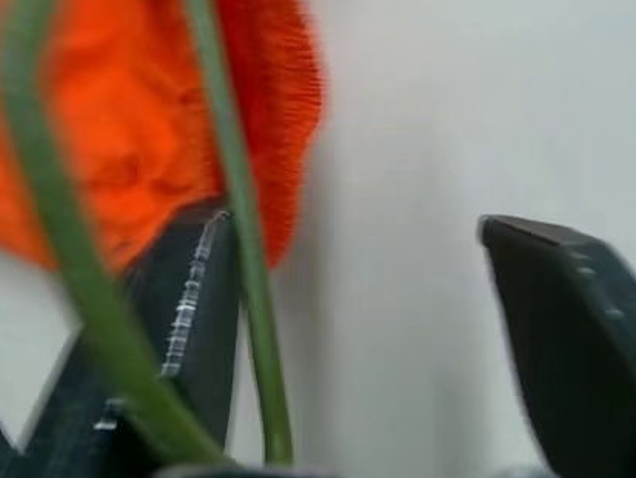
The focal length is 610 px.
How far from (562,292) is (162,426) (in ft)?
0.157

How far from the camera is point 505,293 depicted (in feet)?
0.307

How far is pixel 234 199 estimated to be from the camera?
0.101m

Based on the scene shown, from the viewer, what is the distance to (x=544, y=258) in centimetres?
7.9

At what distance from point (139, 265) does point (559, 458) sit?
56mm

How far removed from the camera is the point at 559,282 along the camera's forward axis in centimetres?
7.5

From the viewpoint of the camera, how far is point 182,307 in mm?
66

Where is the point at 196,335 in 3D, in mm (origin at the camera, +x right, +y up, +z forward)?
(-12, -10, 64)

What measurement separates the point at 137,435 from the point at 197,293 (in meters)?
0.015

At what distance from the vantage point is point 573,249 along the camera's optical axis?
0.075 m

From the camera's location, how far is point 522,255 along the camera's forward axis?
0.283 ft

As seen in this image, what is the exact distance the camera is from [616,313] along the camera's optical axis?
6.7 centimetres

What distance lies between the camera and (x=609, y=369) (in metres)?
0.066

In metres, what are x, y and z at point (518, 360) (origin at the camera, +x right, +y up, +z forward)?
(0.028, -0.017, 0.088)

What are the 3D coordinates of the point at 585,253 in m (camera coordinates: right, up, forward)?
(0.033, -0.002, 0.075)
